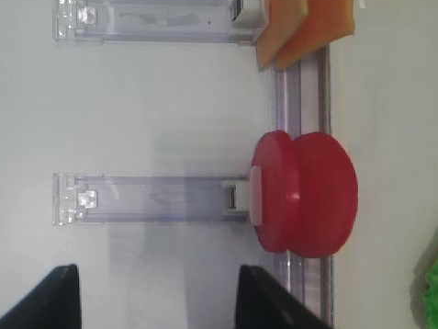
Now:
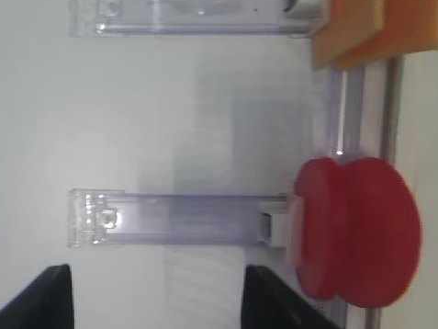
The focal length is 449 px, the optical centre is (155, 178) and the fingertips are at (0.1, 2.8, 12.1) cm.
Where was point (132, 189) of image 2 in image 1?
[110, 173]
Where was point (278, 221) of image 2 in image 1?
[241, 189]
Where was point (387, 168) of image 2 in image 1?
[329, 138]
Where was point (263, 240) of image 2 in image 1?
[229, 213]
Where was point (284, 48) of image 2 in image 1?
[233, 55]
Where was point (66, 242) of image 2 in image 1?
[51, 221]
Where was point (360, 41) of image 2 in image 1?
[294, 29]
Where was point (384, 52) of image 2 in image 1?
[313, 44]
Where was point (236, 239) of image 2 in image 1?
[204, 215]
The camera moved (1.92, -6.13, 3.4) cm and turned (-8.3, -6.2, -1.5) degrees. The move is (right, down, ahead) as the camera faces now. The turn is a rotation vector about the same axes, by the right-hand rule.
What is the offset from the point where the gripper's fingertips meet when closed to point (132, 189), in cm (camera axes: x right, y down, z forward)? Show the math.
In image 1: (110, 173)
Lens distortion: small
Without the rotation = (110, 173) rotated by (8.3, 6.2, 1.5) degrees = (160, 107)
Shift in y = 107 − 189 = -82 px
Pixels from centre = 107 − 178 = -71 px
Depth = (focal length × move down − pixels from centre × move ahead) / shift = (449 × (-6.13) − (-71) × 3.4) / (-82) = (-2752.37 − (-241.4)) / (-82) = -2510.97 / (-82) = 30.6 cm
Right of the camera = (x − centre x) × depth / focal length = (132 − 155) × 30.6 / 449 = -1.6 cm
Down from the camera = (y − centre y) × depth / focal length = (189 − 178) × 30.6 / 449 = 0.7 cm
From the fingertips = (right, down, depth) − fingertips = (-1.6, 0.7, 30.6) − (0.1, 2.8, 12.1) = (-1.7, -2.1, 18.5) cm
Would the fingertips close on that exact spot? no
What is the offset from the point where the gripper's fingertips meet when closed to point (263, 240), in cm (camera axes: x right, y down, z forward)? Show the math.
In image 1: (229, 213)
Lens distortion: small
Without the rotation = (229, 213) rotated by (8.3, 6.2, 1.5) degrees = (280, 150)
Shift in y = 150 − 240 = -90 px
Pixels from centre = 150 − 178 = -28 px
Depth = (focal length × move down − pixels from centre × move ahead) / shift = (449 × (-6.13) − (-28) × 3.4) / (-90) = (-2752.37 − (-95.2)) / (-90) = -2657.17 / (-90) = 29.5 cm
Right of the camera = (x − centre x) × depth / focal length = (263 − 155) × 29.5 / 449 = 7.1 cm
Down from the camera = (y − centre y) × depth / focal length = (240 − 178) × 29.5 / 449 = 4.1 cm
From the fingertips = (right, down, depth) − fingertips = (7.1, 4.1, 29.5) − (0.1, 2.8, 12.1) = (7.0, 1.3, 17.4) cm
Would the fingertips close on that exact spot? no
